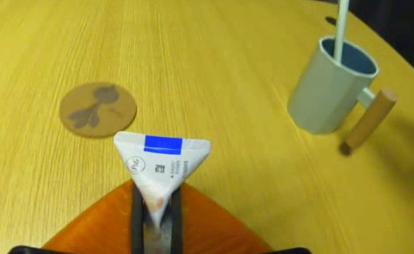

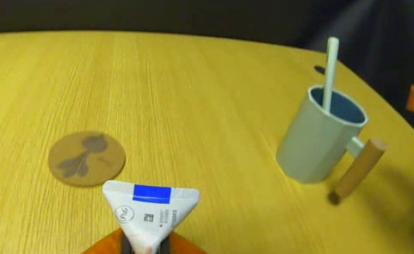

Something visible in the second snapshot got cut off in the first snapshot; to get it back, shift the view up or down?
up
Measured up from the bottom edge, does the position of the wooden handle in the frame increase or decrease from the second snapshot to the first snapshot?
increase
